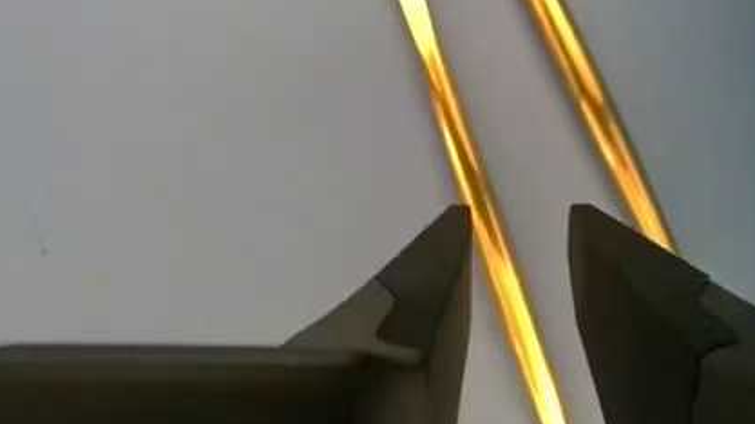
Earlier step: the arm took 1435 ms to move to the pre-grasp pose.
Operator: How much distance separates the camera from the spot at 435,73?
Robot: 13.6 centimeters
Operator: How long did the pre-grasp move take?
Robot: The move to the pre-grasp pose took 1435 ms.
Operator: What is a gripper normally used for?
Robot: It is normally used for grasping and holding objects.
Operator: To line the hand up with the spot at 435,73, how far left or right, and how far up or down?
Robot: left: 1.7 centimeters, then up: 2.0 centimeters
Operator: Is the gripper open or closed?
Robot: The gripper is open.
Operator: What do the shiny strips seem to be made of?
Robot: They look like gold-coloured metal or a shiny metallic foil.
